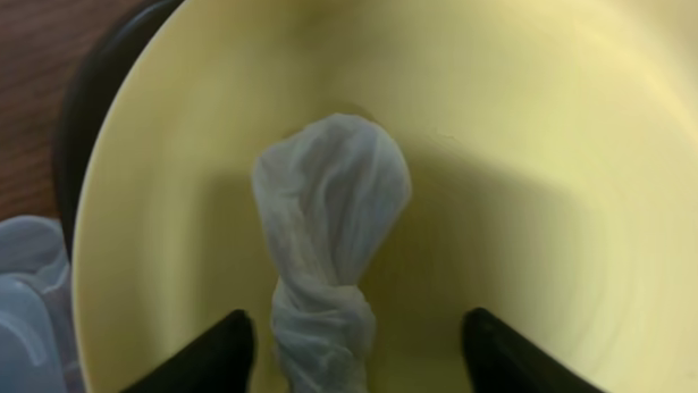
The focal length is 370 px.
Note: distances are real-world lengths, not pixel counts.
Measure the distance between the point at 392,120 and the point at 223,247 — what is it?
2.44 inches

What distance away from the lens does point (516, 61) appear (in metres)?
0.10

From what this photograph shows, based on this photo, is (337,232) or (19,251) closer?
(337,232)

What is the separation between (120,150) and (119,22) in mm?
62

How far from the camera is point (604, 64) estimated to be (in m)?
0.10

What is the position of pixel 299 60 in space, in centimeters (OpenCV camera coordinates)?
(-1.5, -4.1, 11.1)

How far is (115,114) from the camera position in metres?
0.10

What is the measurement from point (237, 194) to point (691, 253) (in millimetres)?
123

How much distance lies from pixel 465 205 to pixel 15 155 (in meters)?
0.15

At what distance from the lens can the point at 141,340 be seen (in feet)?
0.31

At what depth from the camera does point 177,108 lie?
0.10 meters

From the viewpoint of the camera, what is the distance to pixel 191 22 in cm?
10.0

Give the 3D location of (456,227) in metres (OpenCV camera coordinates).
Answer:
(0.031, 0.009, 0.104)

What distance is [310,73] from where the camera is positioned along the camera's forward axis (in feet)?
0.37

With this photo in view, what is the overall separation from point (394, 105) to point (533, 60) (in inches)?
1.61

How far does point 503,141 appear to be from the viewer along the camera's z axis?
0.342ft

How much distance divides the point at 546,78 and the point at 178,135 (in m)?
0.10

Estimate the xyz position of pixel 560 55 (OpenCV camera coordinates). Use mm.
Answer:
(59, -39, 100)

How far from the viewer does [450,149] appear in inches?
4.21
